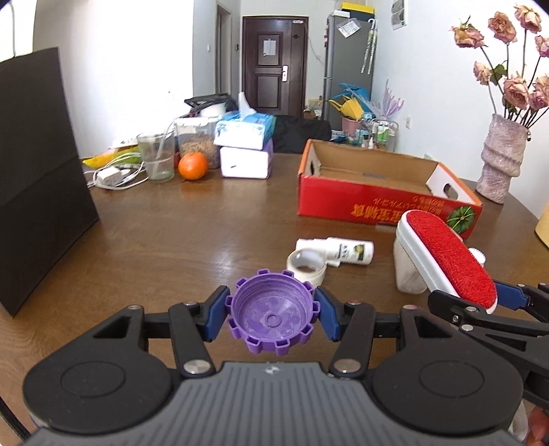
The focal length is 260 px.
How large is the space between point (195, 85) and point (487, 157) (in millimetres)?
2747

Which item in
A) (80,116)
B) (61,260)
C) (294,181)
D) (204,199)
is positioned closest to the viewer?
(61,260)

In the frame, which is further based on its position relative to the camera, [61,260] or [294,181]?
[294,181]

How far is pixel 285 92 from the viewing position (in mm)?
4152

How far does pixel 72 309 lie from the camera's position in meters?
0.227

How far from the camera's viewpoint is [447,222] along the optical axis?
358 millimetres

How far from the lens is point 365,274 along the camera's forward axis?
11.86 inches

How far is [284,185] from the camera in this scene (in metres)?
0.501

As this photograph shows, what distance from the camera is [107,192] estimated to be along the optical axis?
1.570 feet

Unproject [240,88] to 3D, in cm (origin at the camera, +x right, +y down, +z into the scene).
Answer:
(-60.3, -253.7, 411.3)

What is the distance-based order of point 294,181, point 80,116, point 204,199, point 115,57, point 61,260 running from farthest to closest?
point 80,116 → point 115,57 → point 294,181 → point 204,199 → point 61,260

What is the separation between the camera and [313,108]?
13.083 feet

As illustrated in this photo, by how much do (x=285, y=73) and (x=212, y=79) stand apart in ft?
5.464

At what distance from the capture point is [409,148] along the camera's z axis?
1.653 metres

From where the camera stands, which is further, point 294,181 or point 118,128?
point 118,128

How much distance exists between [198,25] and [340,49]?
161.9cm

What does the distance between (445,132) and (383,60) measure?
149.6 cm

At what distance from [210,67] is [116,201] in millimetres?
3067

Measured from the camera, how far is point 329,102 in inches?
101.90

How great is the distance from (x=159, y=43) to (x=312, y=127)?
6.510 feet

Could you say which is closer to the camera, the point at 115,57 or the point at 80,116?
the point at 115,57

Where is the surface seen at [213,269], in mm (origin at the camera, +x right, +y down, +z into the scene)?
(-73, 50, 303)

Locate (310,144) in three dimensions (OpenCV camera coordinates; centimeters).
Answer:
(7.6, -17.7, 51.4)
